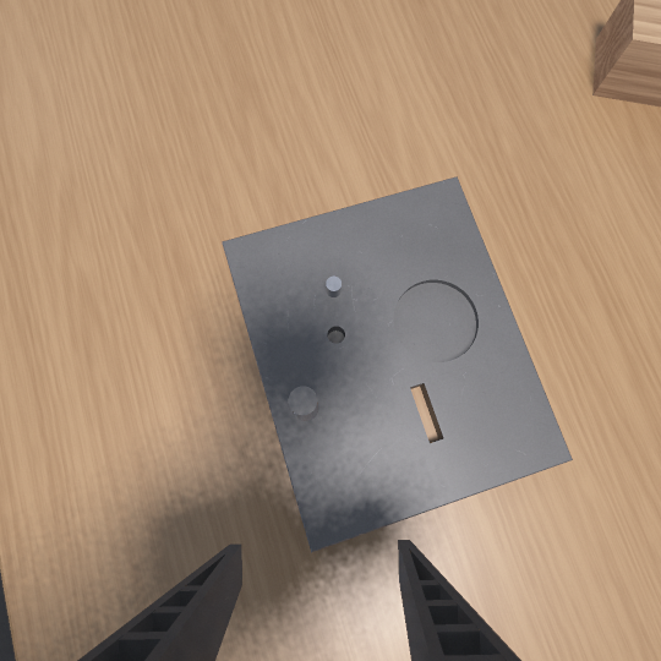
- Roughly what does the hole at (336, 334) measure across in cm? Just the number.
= 0.7
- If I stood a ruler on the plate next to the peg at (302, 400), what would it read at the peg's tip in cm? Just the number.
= 2.4
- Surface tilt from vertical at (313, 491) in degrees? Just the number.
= 90
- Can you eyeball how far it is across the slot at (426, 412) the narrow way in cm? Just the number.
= 0.6
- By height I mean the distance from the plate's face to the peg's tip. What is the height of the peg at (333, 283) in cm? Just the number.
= 0.8
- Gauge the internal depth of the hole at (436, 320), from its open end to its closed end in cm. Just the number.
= 0.4
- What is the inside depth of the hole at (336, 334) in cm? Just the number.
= 0.7
